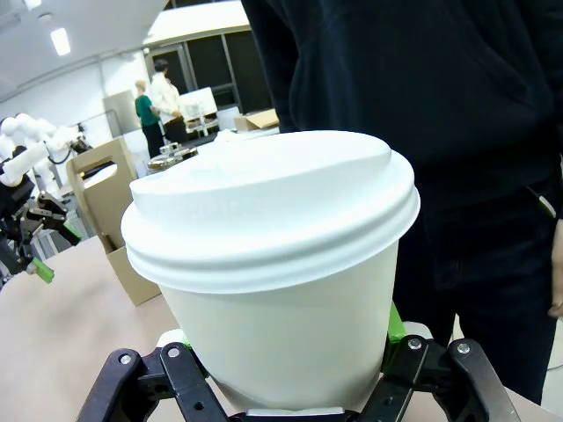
deeper object, the point at [85, 120] vs the point at [68, 23] ... point at [85, 120]
the point at [41, 131] observed depth (cm) ... 170
real distance the point at [391, 336] to the point at [91, 98] (cm) ... 653
depth of the point at [91, 98] (cm) ... 503
far object the point at [142, 114] vs the point at [118, 259] ... point at [142, 114]
